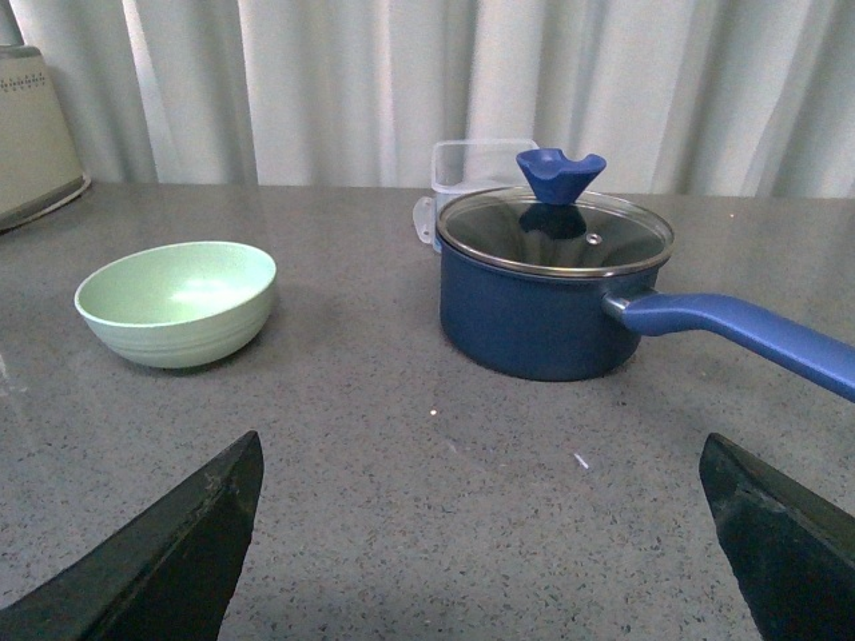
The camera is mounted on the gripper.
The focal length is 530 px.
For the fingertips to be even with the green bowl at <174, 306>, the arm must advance 307 mm.
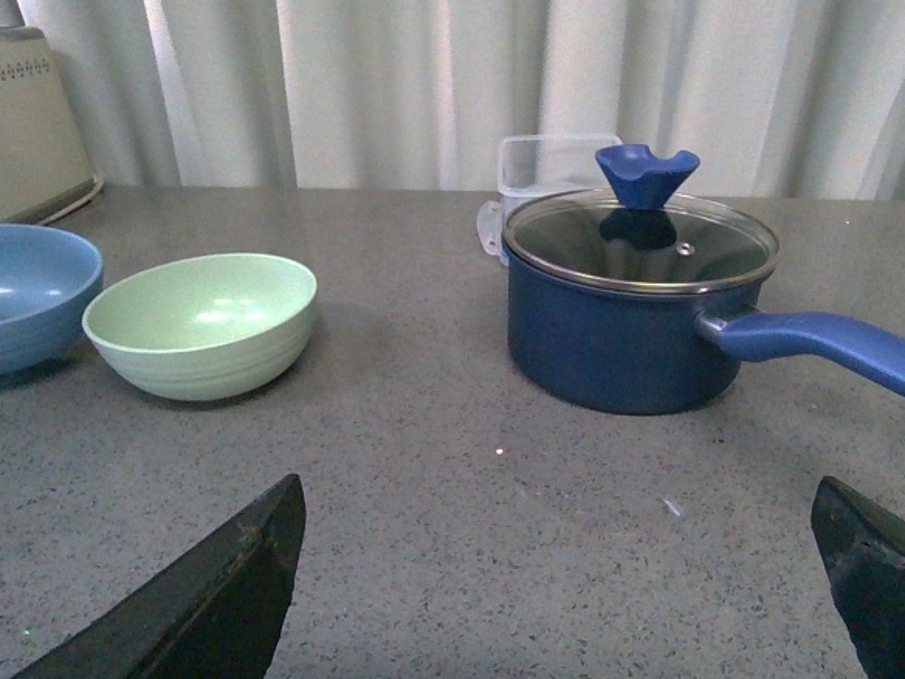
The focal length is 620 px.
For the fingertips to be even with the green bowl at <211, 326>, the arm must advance 311 mm.
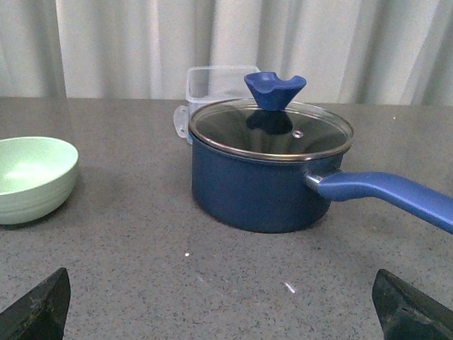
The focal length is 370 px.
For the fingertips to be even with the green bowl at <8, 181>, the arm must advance 308 mm.
